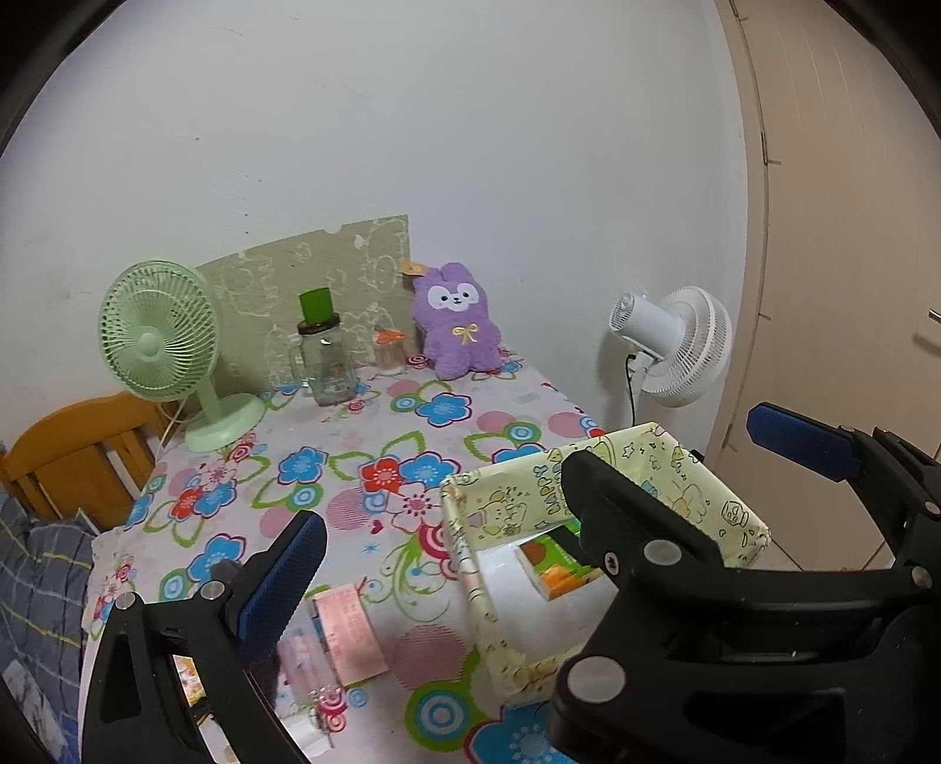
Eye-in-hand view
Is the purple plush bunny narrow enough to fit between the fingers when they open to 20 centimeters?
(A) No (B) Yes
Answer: B
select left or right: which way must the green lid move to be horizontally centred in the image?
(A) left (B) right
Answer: B
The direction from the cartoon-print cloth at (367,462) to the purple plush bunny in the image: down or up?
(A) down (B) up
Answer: B
